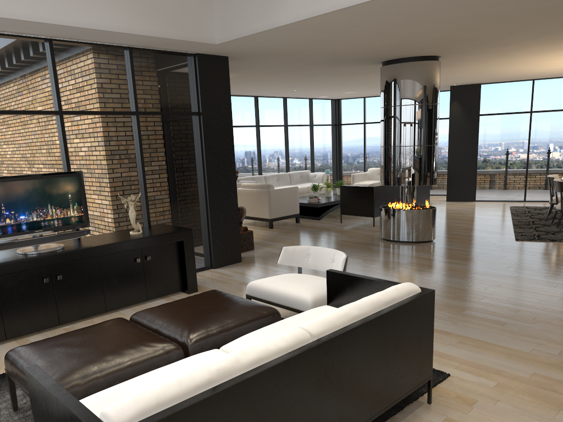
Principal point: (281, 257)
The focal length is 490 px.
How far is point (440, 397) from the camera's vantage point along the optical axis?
311 centimetres

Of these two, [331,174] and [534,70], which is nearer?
[534,70]

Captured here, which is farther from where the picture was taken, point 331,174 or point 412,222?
point 331,174

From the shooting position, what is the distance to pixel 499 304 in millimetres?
4750

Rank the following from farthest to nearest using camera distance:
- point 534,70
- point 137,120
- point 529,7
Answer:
point 534,70 → point 137,120 → point 529,7

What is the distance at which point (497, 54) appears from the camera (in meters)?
7.06

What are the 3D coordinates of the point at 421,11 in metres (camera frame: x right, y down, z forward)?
(1.27, -2.24, 4.41)

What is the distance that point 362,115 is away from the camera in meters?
13.7

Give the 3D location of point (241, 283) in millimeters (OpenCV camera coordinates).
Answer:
(-487, 311, 5855)

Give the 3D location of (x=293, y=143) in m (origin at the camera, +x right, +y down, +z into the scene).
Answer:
(0.33, -3.04, 12.96)

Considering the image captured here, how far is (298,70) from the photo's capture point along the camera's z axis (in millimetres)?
7749

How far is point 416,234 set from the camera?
7530mm

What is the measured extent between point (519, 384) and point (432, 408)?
2.28ft

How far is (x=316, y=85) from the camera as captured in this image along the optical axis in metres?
10.2

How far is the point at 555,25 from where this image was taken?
17.3 ft

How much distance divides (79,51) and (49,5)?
85 centimetres

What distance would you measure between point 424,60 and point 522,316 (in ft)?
13.9

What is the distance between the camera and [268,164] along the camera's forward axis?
12431mm

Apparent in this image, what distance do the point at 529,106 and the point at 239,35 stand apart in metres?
8.45

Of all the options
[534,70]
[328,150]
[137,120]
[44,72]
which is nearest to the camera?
[44,72]

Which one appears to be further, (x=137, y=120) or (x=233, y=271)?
(x=233, y=271)

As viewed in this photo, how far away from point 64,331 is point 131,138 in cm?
234

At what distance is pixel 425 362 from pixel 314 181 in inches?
402
